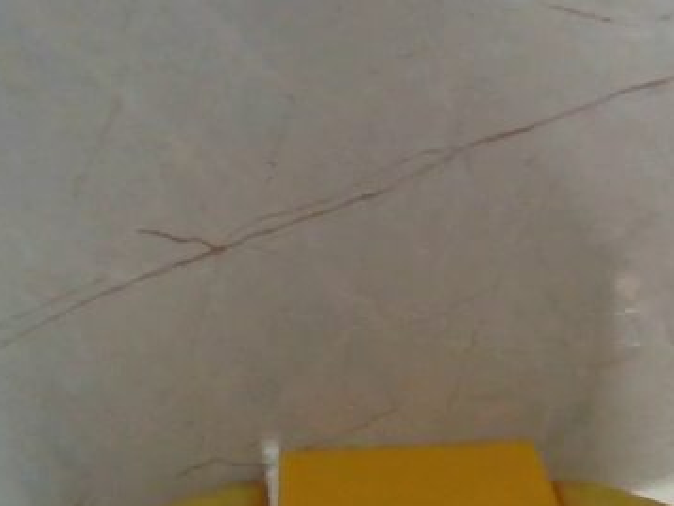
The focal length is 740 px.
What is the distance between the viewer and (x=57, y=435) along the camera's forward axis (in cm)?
8.8

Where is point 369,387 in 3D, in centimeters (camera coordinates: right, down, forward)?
(0.4, 1.6, 8.8)

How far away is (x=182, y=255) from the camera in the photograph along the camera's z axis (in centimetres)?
8.0

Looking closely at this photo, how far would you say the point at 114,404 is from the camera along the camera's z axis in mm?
87

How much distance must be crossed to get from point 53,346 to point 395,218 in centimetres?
4.0

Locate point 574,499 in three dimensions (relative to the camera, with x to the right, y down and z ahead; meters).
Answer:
(0.027, 0.027, 0.081)

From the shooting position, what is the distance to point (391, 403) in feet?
0.291

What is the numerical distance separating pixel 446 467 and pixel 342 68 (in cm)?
4.8

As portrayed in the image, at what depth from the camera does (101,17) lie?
70 mm

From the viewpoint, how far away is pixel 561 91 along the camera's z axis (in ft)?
0.244

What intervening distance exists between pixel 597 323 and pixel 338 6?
0.047 meters

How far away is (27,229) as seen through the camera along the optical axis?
3.09 inches

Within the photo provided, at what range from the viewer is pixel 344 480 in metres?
0.085

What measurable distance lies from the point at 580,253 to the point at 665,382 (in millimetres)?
22

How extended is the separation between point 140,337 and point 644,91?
0.198 ft

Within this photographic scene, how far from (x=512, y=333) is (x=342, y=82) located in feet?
0.115

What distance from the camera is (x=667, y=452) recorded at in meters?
0.094

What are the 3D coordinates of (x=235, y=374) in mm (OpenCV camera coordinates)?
(-11, 14, 86)
